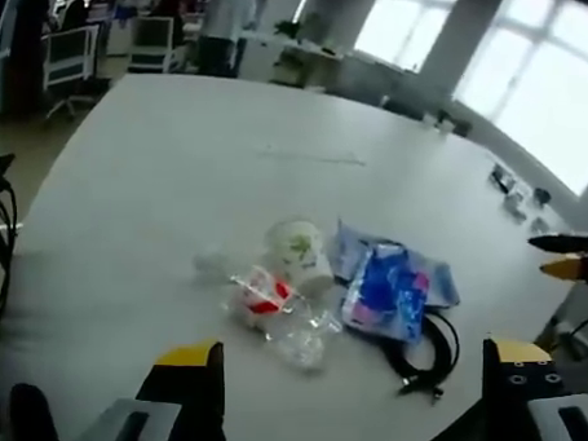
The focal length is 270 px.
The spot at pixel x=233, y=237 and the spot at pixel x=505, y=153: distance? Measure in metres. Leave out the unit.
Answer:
2.69
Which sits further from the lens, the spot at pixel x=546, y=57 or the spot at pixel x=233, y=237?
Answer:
spot at pixel x=546, y=57
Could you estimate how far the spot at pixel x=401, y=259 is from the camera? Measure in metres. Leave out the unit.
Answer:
0.37
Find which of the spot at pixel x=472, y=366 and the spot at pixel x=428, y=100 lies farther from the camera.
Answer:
spot at pixel x=428, y=100
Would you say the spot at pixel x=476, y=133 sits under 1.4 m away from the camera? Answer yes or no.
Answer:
no
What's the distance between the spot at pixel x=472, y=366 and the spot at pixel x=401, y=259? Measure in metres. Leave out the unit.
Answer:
0.20
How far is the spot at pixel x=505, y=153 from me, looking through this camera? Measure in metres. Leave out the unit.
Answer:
1.98
